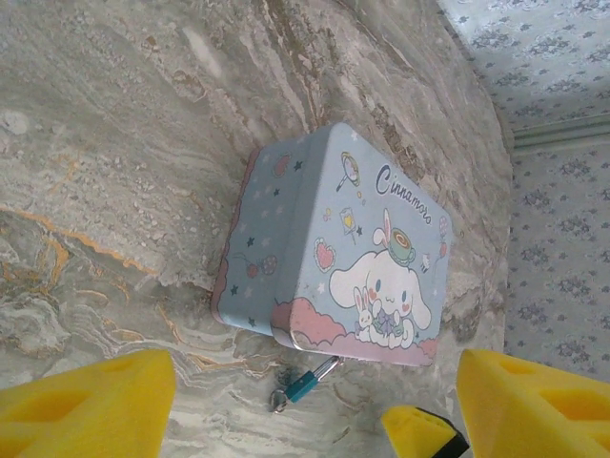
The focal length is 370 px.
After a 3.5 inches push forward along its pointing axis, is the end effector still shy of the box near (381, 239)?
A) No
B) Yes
B

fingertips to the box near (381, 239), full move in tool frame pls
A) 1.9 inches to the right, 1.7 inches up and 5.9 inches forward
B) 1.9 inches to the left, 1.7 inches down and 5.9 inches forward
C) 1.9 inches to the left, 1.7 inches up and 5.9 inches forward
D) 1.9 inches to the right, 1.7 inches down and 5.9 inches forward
D

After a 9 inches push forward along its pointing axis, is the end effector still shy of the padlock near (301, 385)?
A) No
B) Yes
A

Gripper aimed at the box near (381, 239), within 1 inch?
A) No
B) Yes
A

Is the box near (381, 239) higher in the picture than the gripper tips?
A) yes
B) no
A

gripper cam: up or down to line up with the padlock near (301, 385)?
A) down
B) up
A

